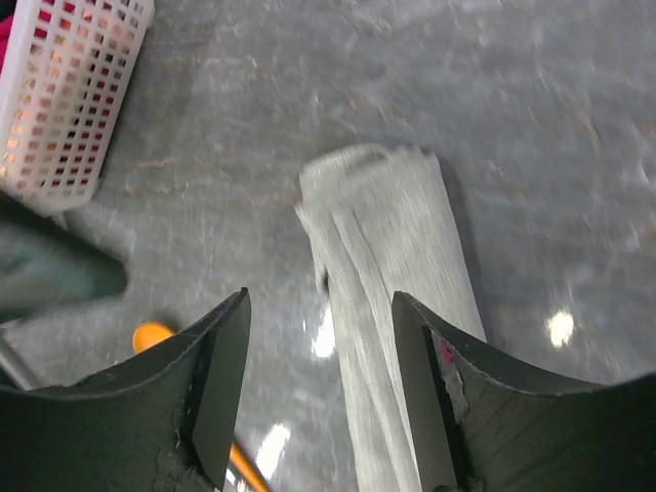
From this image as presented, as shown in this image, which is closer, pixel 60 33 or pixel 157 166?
pixel 60 33

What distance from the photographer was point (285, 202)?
27.7 centimetres

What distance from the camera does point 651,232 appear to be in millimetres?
188

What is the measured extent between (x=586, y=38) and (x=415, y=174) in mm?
104

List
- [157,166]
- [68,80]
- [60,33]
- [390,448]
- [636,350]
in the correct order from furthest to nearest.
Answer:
1. [157,166]
2. [68,80]
3. [60,33]
4. [390,448]
5. [636,350]

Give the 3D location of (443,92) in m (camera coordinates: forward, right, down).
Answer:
(0.226, 0.067, -0.088)

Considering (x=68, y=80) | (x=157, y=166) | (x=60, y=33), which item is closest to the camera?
(x=60, y=33)

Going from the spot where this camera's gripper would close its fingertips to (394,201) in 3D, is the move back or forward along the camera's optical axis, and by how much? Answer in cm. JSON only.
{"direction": "forward", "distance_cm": 7.1}

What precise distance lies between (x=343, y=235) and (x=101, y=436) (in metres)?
0.185

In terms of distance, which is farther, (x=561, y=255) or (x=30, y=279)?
(x=561, y=255)

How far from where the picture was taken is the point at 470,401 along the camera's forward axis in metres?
0.072

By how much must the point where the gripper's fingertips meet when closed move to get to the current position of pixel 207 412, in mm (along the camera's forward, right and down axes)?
(-53, -26, 19)

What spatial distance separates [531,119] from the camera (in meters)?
0.207

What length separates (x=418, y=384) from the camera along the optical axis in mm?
110

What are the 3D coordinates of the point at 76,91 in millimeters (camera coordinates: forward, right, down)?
(285, -180, -112)

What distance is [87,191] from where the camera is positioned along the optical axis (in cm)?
34.9

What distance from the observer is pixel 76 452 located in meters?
0.052

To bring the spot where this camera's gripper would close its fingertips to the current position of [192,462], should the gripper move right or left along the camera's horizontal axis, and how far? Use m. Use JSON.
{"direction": "left", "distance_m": 0.027}

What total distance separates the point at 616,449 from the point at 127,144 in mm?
380

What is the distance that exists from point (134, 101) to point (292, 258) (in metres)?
0.202

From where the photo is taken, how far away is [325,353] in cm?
26.9

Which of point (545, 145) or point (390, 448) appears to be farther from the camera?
point (390, 448)

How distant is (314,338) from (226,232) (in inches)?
4.08

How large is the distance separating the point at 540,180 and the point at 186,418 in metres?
0.201

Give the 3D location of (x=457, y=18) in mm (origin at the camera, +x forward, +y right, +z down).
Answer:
(221, 73, -127)

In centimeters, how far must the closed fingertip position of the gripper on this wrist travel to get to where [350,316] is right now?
9.1

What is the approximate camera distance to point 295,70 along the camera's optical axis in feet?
0.878
